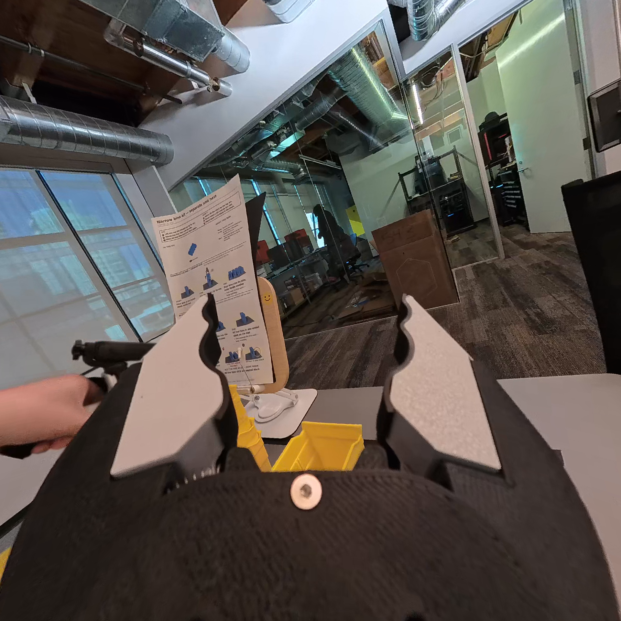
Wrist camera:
Query: Where along the depth axis is the point at column 610, row 317, counting from the camera? (Unit: metres) Tell me briefly.
Result: Roughly 0.5 metres.
Query: Identify the one closer to the camera: the point at column 45, row 138 or the point at column 123, row 191. Tell me briefly.
Result: Looks like the point at column 45, row 138.
Query: Tell me if the point at column 409, row 287 is nearer to the camera than 1 metre.
Result: No
Query: What's the camera's distance to the point at column 435, row 235? (Unit: metres) Answer in a sentence.
Result: I'd estimate 2.4 metres.
Query: need distance the point at column 523, row 18 to the point at column 558, row 76
(Unit: metres) Answer in a sentence.
Result: I get 0.8 metres.
Query: What distance separates the point at column 558, row 76 from the camera? (Unit: metres) Tell me briefly.
Result: About 2.7 metres from the camera.
Query: Guess how far the point at column 523, row 18 is from the lens. (Unit: metres) Answer in a sentence.
Result: Its depth is about 2.8 metres.
